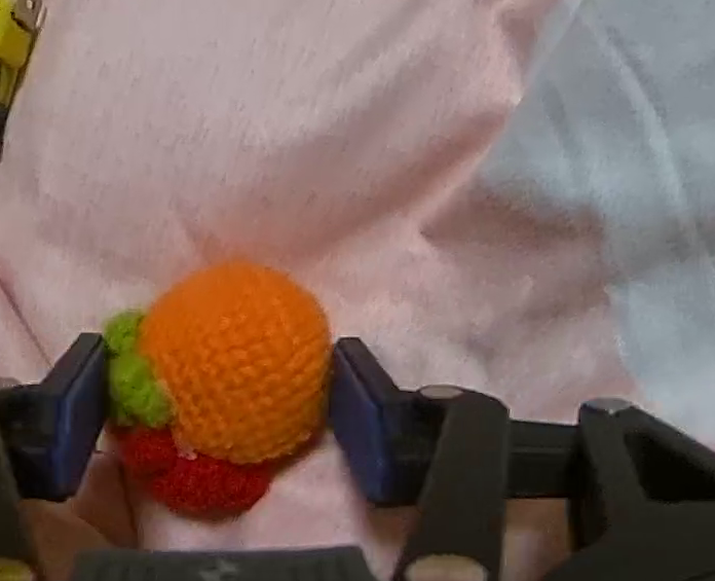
Check if pixel (101, 370) is closer to camera than pixel (521, 286). Return a boolean. true
Depth estimate for the crocheted orange toy at (235, 373), please. Give it in cm. ~13.3 centimeters
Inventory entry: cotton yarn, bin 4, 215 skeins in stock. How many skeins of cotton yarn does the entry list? The entry lists 215 skeins of cotton yarn.
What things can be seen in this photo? A crocheted orange, green and red item, a dark gripper, pink and pale blue-grey fabric, and part of something yellow at the edge.
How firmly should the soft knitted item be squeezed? Gently, to avoid crushing it
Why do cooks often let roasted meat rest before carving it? Resting helps the meat keep more of its juices when it is cut.
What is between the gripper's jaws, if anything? An orange, green and red crocheted item
